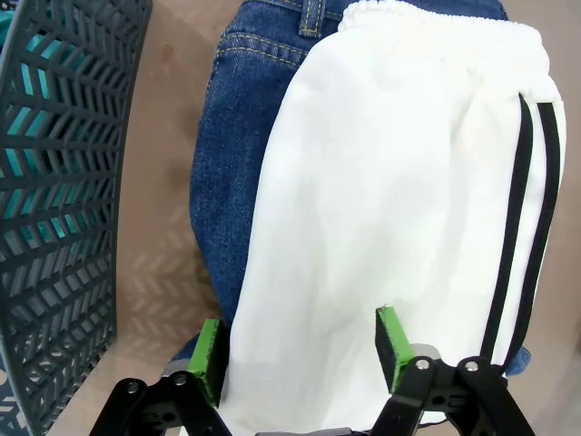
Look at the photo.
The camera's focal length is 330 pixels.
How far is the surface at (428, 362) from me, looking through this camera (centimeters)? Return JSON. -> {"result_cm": 9.5}
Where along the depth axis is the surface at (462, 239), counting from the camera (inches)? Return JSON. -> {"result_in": 6.6}
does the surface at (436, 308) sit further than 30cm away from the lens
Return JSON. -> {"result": false}
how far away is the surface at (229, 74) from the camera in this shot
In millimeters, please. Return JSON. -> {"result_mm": 165}
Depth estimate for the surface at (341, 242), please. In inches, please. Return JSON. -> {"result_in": 5.9}
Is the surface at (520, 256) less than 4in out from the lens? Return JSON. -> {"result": false}
